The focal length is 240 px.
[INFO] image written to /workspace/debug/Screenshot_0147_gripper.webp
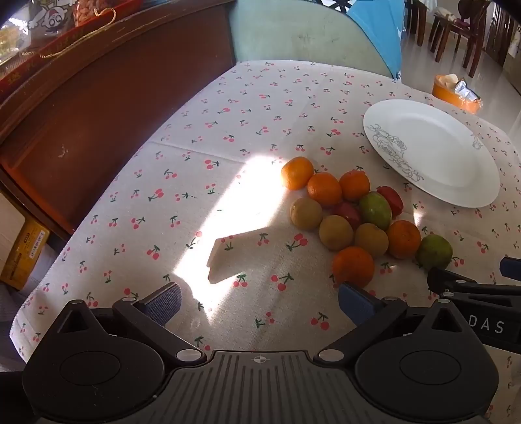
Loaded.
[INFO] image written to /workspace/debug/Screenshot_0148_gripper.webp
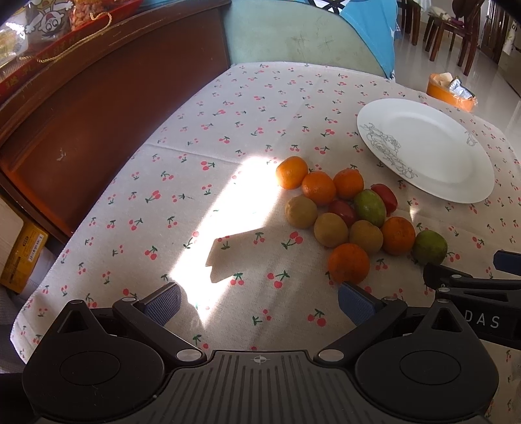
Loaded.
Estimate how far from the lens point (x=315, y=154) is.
25.8 cm.

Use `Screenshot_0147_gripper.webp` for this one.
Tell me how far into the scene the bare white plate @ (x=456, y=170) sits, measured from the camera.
22.2 cm.

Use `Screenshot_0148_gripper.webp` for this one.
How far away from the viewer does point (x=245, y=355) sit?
6.2 cm.

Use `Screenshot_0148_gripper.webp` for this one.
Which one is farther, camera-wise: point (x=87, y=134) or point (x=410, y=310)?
Point (x=87, y=134).

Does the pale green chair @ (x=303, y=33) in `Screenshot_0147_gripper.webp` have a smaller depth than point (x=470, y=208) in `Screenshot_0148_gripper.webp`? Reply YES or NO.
NO.

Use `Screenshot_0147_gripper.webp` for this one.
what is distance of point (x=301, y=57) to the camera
37.8 cm.

